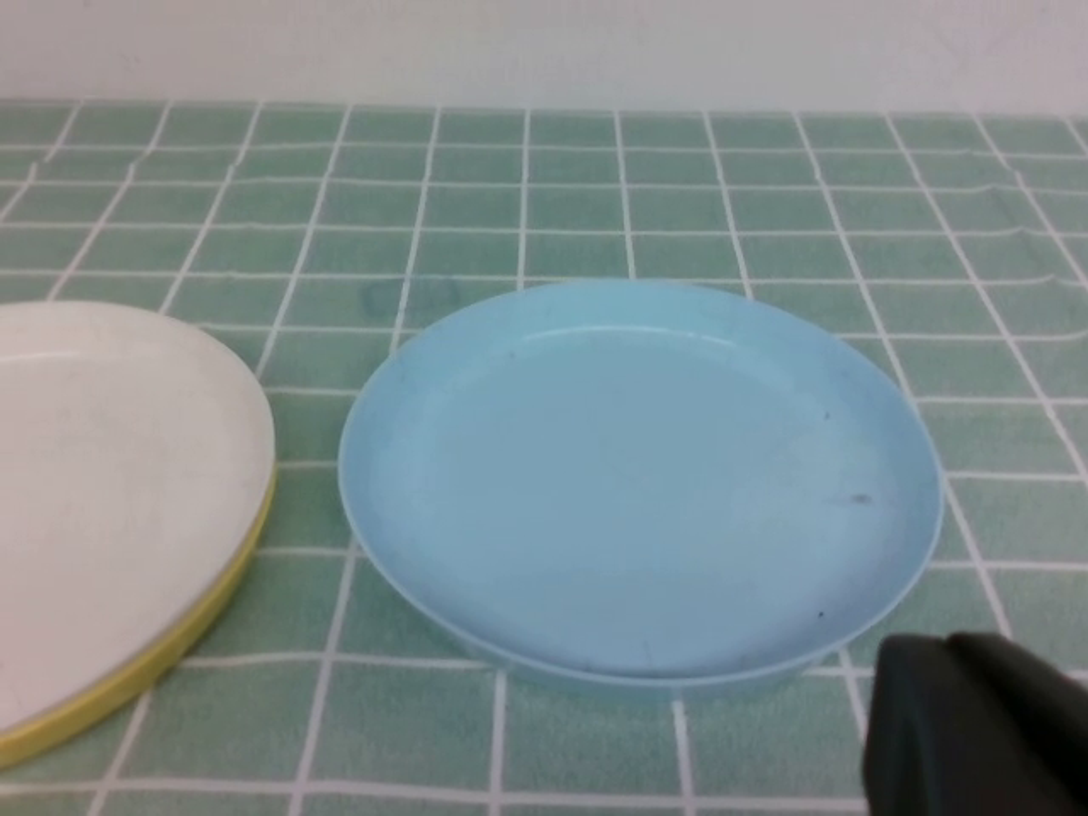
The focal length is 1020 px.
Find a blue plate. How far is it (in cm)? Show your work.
Pixel: (638, 478)
Endpoints: (338, 455), (942, 512)
Size in the image = √((942 − 338)² + (512 − 455)²) = 607 px
Actual size ≈ 18.7 cm
Depth = focal length × actual size ÷ size in the image = 1020 × 18.7 ÷ 607 = 31.4 cm
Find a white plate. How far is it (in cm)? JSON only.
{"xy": [102, 493], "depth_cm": 33.3}
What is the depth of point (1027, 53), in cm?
51.2
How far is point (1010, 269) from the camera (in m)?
0.436
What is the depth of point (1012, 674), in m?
0.100
